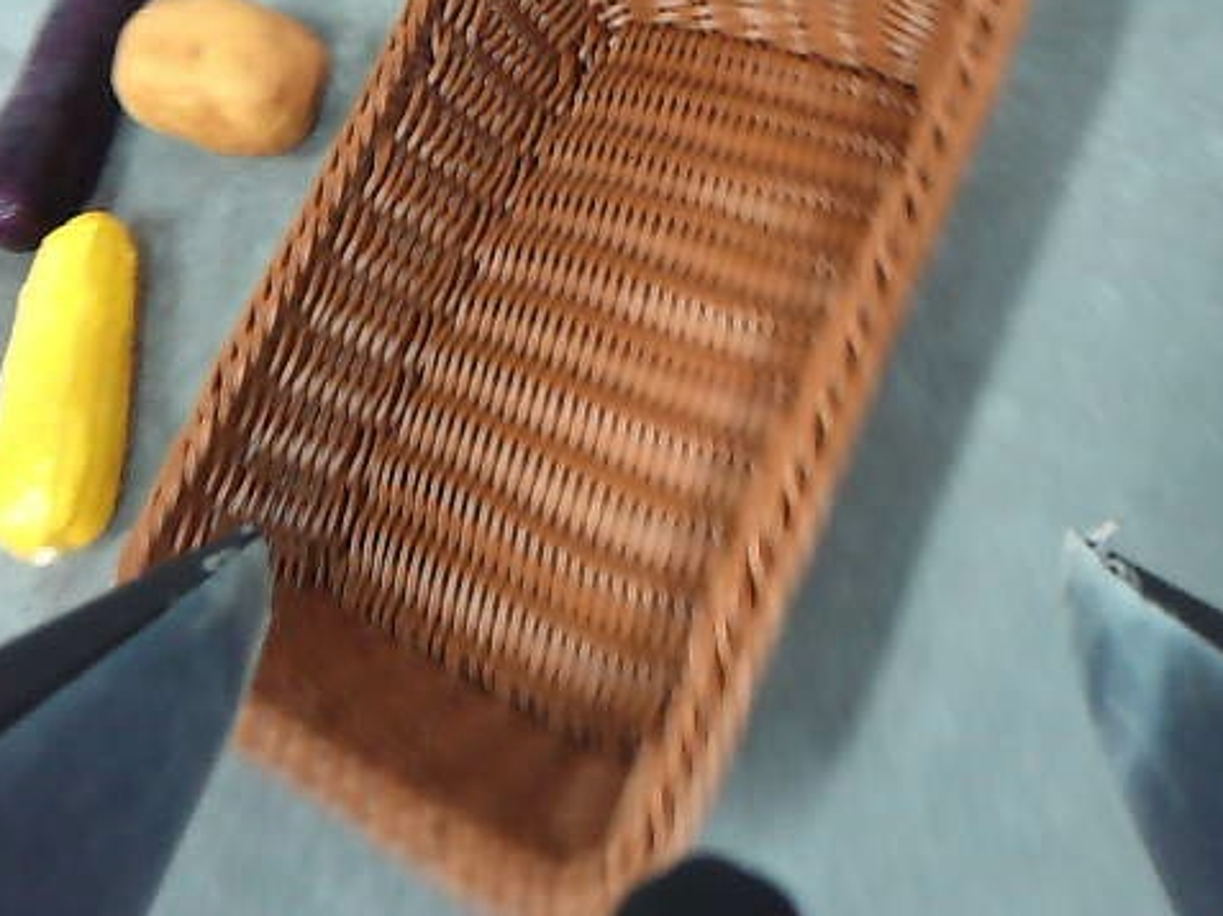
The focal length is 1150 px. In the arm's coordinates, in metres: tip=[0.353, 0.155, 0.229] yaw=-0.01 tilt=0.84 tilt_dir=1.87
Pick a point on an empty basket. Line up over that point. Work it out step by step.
Empty basket: pixel (624, 316)
Going straight down, the gripper lands at: (923, 729)
Error right in the picture ≈ -0.084 m
Error up in the picture ≈ 0.126 m
Picture right, in the arm's axes = (cos(yaw), sin(yaw)) = (cos(-0.01), sin(-0.01)) = (1.000, -0.010)
Picture up, in the arm's axes = (-sin(yaw), cos(yaw)) = (0.010, 1.000)
Move = error right · picture right + error up · picture up = -0.084 · (1.000, -0.010) + 0.126 · (0.010, 1.000) = (-0.083, 0.127) m
Goal = tip + move = (0.353, 0.155) + (-0.083, 0.127) = (0.270, 0.282) m
Length of the move = √((-0.083)² + 0.127²) = 0.152 m
Lined up to begin with (within 0.02 m)? 0.152 ≥ 0.02, so no
